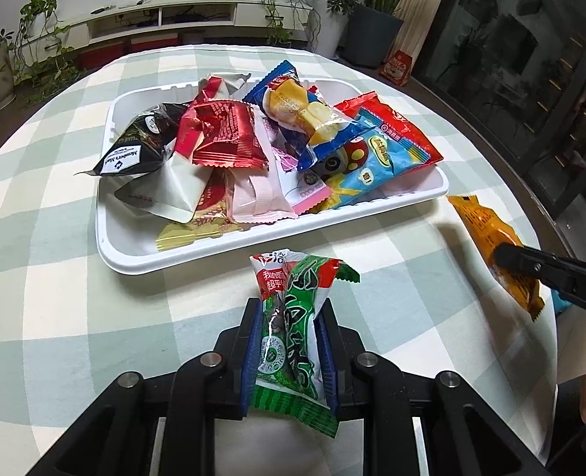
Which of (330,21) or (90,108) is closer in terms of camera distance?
(90,108)

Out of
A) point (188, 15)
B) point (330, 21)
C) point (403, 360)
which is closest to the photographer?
point (403, 360)

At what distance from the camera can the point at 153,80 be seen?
0.270m

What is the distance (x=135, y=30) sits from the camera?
1170 mm

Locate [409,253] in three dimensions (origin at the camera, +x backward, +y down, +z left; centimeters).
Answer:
(-19.6, 1.2, -8.9)

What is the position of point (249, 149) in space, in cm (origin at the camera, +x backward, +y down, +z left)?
(-15.8, -5.4, 2.6)

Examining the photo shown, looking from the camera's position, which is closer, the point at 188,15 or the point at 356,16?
the point at 188,15

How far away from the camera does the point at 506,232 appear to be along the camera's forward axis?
16.4 cm

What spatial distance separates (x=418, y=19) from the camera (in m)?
1.665

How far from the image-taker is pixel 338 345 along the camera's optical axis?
8.5 cm

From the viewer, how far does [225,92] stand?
7.66 inches

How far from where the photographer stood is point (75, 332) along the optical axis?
4.41 inches

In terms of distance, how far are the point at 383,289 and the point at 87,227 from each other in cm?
20.7

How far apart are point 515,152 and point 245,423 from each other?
8.862 feet

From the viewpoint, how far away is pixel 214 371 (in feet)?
0.231

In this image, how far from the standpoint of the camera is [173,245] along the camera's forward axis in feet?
0.473

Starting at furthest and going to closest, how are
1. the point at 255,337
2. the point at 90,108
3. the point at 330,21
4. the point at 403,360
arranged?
the point at 330,21 → the point at 90,108 → the point at 403,360 → the point at 255,337

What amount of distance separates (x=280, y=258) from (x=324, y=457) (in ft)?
0.355

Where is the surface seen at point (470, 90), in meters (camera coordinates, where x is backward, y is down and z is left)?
(-1.951, -1.423, -1.726)

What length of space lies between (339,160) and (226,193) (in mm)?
87

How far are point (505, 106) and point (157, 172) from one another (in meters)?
2.811

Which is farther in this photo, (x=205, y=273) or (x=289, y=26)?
(x=289, y=26)

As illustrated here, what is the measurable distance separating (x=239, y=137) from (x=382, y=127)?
0.429 feet
